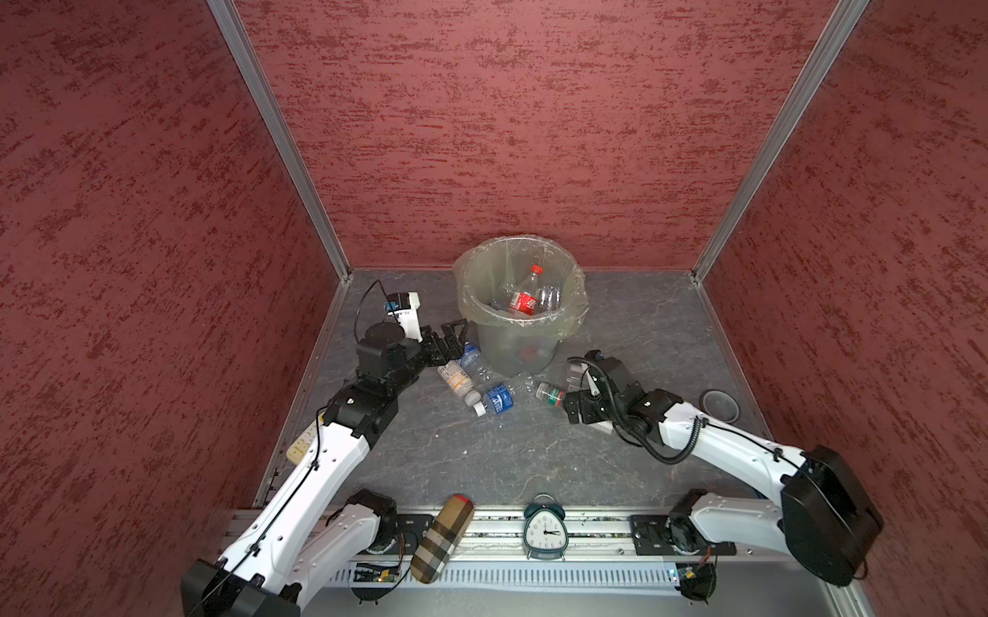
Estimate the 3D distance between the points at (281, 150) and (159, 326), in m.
0.53
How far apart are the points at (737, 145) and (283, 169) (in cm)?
115.3
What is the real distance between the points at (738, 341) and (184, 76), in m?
1.41
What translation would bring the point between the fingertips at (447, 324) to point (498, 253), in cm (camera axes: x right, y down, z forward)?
10.1, -16.7, 15.6
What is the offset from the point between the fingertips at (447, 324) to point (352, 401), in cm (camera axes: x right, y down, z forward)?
-10.2, 10.0, -21.8
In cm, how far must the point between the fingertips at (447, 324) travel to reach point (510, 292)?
26.5
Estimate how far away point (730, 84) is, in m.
0.82
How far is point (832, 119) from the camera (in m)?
0.77
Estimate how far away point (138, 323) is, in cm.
57.4
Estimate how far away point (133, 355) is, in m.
0.57
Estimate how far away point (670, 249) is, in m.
1.20
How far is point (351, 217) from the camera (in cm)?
111.4
